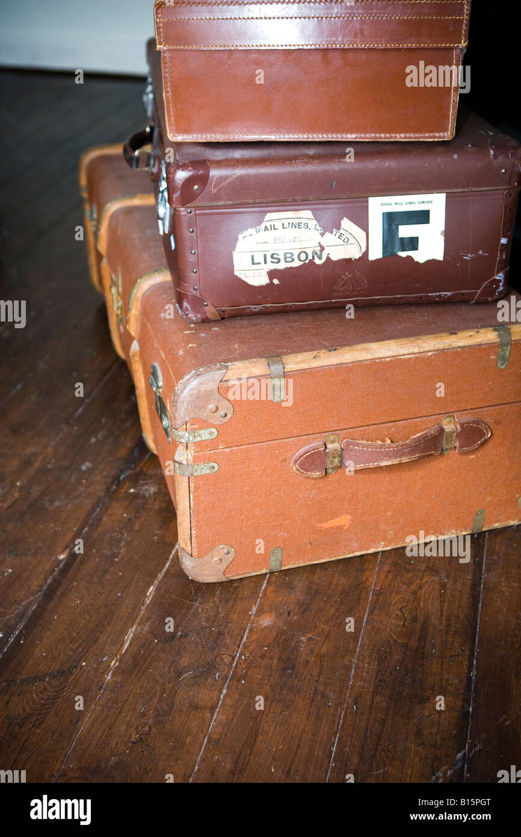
### Report the longest visible dimension of the brass latch @ (158, 398). Round it.
9 cm

### How much does the white paper sticker @ (292, 244) measure along its longest side? Round it.
14 cm

### Determine the length of the leather handle @ (388, 450). Round it.
22 cm

